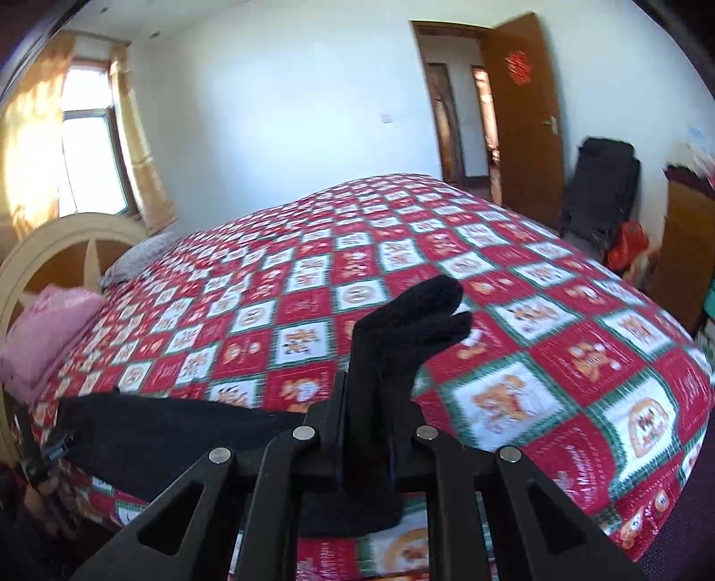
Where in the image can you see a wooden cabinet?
(684, 246)

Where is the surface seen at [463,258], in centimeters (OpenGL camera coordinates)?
(19.1, 9.2, -47.8)

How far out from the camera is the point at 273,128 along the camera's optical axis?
191.7 cm

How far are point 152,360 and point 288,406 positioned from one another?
34.9cm

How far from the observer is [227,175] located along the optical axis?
81.79 inches

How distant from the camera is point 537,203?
2.03m

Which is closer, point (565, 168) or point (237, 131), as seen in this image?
point (565, 168)

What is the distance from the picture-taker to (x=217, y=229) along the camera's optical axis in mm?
1365

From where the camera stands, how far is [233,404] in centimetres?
29.7

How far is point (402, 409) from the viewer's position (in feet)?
0.30

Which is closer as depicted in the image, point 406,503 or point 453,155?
point 406,503

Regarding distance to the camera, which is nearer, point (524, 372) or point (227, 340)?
point (524, 372)

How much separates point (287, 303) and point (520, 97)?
2.68m

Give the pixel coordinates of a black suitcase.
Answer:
(599, 188)

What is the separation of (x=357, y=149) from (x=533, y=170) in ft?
5.35

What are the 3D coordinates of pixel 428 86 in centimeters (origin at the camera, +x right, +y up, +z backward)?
(62.2, 199.1, -181.7)

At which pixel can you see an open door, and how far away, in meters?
[523, 112], 1.665 meters

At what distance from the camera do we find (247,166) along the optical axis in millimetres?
2067

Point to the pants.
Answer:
(170, 429)

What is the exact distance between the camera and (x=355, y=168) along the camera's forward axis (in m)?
2.21

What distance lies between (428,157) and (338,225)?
6.343 ft
